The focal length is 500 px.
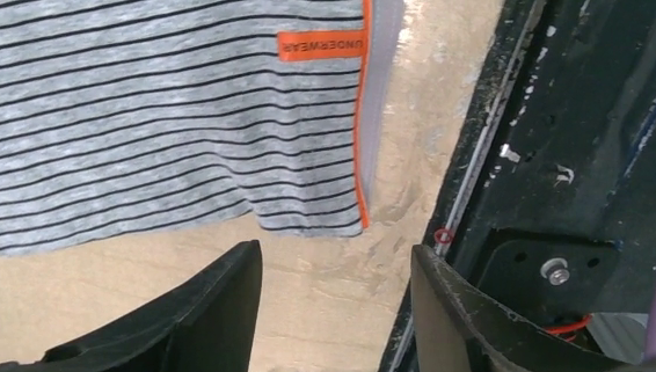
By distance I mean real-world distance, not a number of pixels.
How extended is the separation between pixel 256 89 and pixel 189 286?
93mm

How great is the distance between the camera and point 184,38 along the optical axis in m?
0.169

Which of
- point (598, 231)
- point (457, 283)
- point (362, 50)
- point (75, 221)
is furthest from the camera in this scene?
point (598, 231)

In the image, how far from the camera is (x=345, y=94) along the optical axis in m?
0.187

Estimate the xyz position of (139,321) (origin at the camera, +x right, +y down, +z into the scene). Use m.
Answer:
(-0.033, 0.024, 0.090)

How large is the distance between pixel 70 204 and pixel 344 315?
0.135m

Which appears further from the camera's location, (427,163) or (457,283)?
(427,163)

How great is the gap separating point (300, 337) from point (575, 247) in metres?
0.144

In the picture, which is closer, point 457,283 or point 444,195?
point 457,283

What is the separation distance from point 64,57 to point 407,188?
0.137 m

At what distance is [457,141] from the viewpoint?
20.5cm

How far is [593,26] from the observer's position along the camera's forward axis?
0.583 ft

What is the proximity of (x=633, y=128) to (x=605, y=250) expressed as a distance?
6.6cm

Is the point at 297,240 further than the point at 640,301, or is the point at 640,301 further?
the point at 640,301

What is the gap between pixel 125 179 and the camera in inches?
7.76

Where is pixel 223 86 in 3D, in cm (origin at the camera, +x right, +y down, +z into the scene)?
(-3.7, -3.6, 18.0)

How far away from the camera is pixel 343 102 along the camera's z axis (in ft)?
0.620

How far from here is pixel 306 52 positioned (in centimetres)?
17.6

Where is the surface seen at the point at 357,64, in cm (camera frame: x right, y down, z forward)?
(1.1, -4.4, 18.0)

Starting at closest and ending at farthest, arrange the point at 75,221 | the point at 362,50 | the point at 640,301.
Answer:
the point at 362,50 < the point at 75,221 < the point at 640,301

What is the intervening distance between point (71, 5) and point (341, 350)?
0.203 m

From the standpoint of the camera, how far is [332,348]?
270mm

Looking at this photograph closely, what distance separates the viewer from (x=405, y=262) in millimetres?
240
